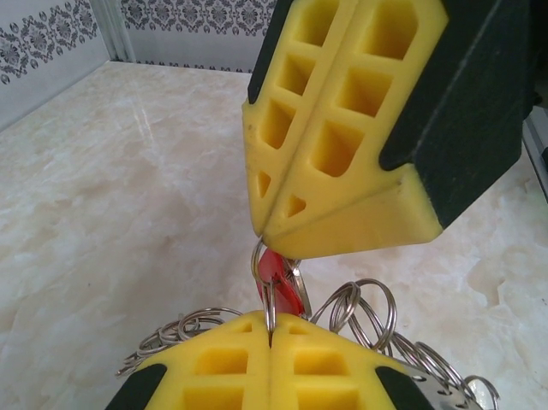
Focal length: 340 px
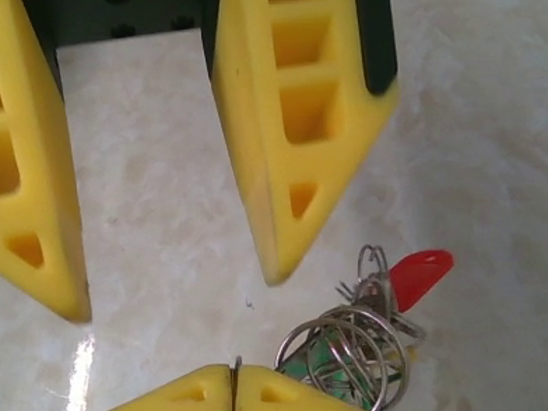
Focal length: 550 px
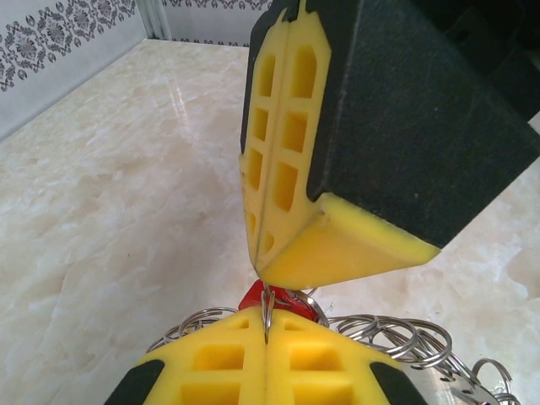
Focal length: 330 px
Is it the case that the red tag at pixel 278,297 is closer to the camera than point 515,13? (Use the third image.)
Nope
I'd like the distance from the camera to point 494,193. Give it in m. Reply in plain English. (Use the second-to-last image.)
I'd estimate 0.349 metres.
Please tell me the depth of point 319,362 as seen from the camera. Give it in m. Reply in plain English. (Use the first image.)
0.073 metres.
